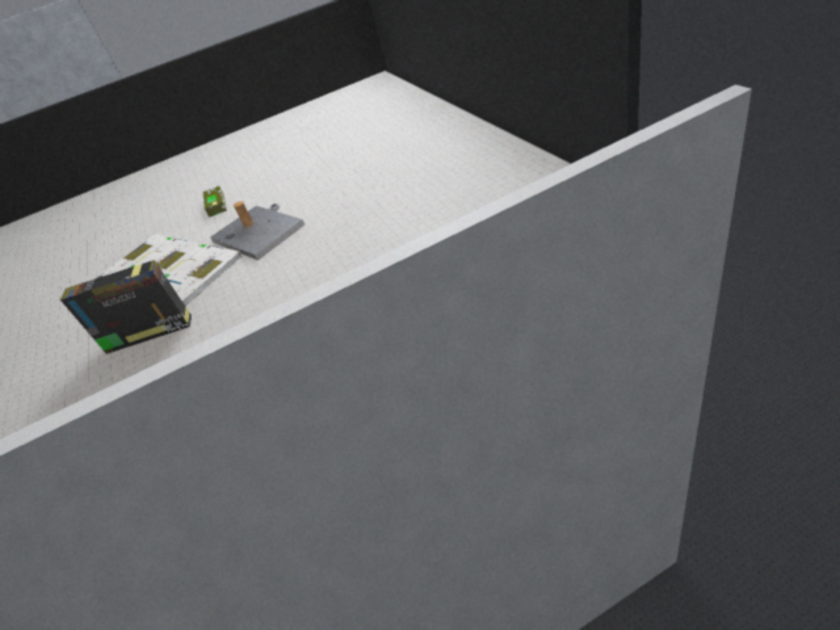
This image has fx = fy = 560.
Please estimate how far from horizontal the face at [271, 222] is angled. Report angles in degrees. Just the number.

0

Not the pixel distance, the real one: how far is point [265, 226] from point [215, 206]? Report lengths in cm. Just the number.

16.5

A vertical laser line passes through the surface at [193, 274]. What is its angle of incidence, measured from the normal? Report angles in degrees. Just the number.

0

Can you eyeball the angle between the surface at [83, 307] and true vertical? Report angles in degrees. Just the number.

0

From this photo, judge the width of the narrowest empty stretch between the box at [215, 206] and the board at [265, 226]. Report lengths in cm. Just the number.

7.1

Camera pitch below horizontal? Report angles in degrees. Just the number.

40

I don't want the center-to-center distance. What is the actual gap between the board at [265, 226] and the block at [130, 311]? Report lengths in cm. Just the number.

14.2

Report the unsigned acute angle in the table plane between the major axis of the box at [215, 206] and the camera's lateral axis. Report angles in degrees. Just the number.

70

